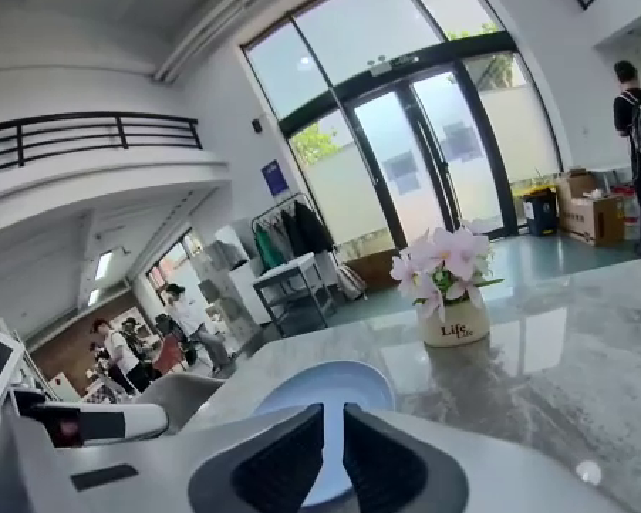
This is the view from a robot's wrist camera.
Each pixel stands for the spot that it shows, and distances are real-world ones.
Work out how far the point at (x=441, y=316) is from the point at (x=353, y=220). approximately 9.7 ft
Which of the point at (x=141, y=267) and the point at (x=411, y=178) is at the greater distance from the camera? the point at (x=141, y=267)
Nearer to camera: the point at (x=202, y=118), or the point at (x=452, y=181)? the point at (x=452, y=181)
Give the depth of the point at (x=209, y=370) relative to the camera. approximately 9.2 ft
How far into the scene is the point at (x=441, y=316), counting from the camera? approximately 0.8 ft
Please compute the straight-line distance between the point at (x=209, y=370) and the point at (x=202, y=118). approximately 13.1 ft
Give the depth of the point at (x=353, y=220) relative to the camera. approximately 10.2 ft
